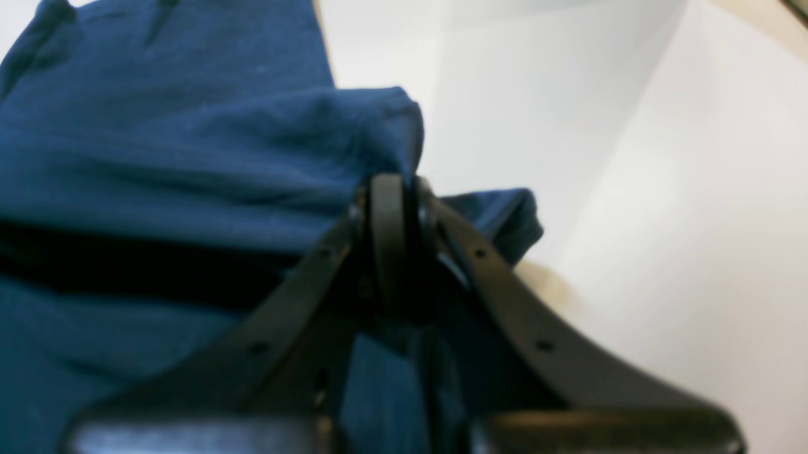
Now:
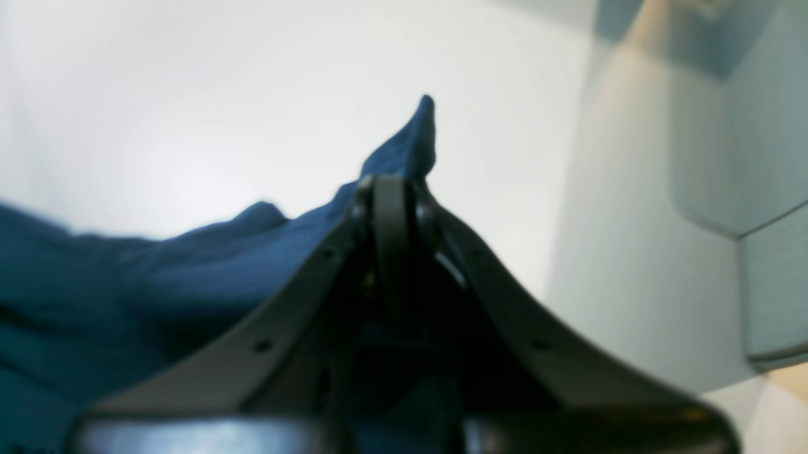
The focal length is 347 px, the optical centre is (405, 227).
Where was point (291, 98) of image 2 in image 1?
out of view
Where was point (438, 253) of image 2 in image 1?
on the gripper
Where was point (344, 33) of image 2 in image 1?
out of view
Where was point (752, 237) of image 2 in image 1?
out of view
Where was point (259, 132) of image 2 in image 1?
out of view
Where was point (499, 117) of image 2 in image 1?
out of view
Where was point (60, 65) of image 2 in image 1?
out of view
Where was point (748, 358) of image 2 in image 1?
out of view
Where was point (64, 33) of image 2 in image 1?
out of view
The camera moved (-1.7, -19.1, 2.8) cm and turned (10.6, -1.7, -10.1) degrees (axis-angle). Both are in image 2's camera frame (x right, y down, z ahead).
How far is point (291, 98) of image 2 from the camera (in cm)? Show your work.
Match in image 1: out of view, so can't triangulate
Depth ≈ 27.3 cm
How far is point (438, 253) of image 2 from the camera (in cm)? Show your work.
Match in image 1: it moves with the camera, so can't triangulate
Depth ≈ 9.2 cm
